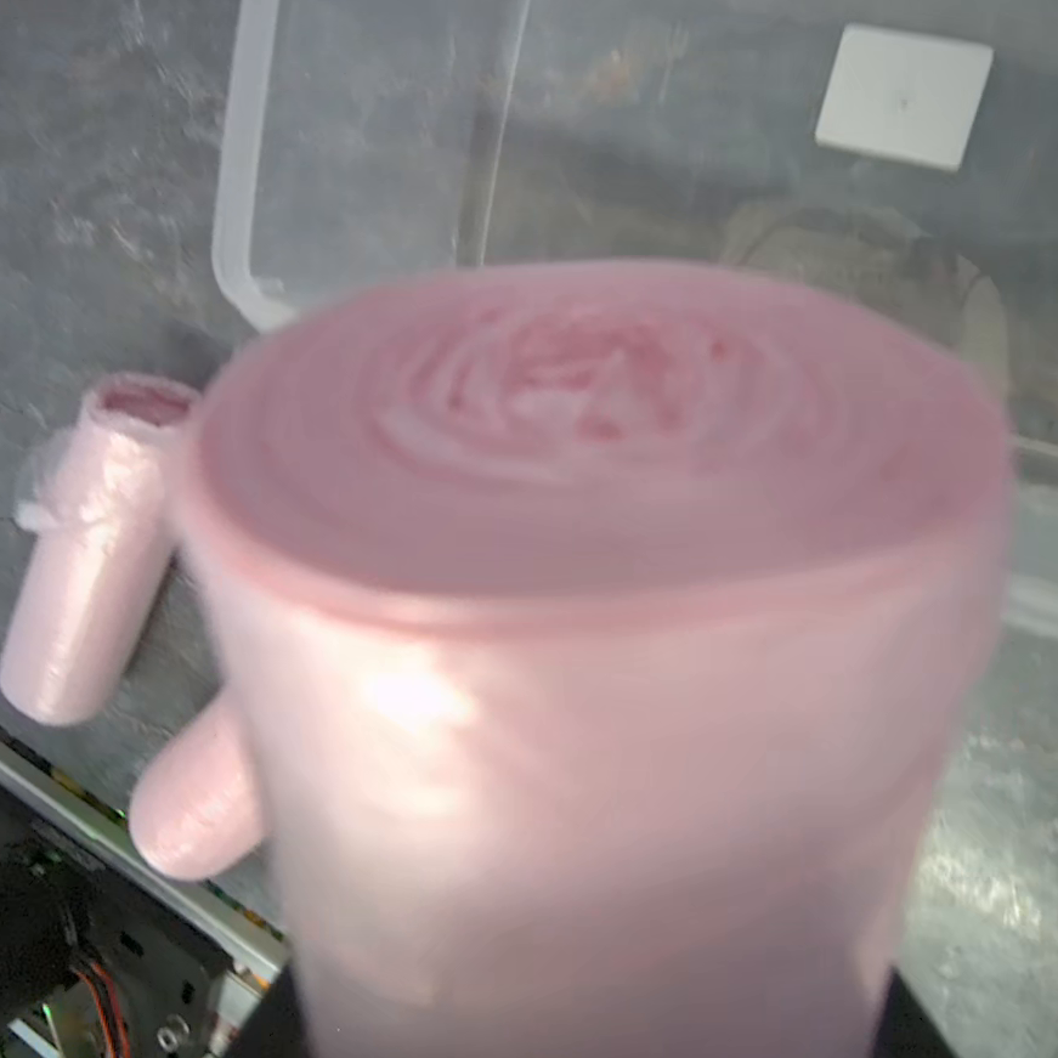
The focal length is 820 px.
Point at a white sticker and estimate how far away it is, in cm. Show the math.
Position in the image: (907, 81)
Edge pixels: (830, 81), (976, 110)
Span in pixels = √((976 − 830)² + (110 − 81)²) = 149 px
True span ≈ 4.0 cm
Depth = focal length × true span ÷ span in pixels = 820 × 4.0 ÷ 149 = 22.0 cm
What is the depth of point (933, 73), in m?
0.22
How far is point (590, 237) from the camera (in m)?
0.26
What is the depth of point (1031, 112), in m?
0.22
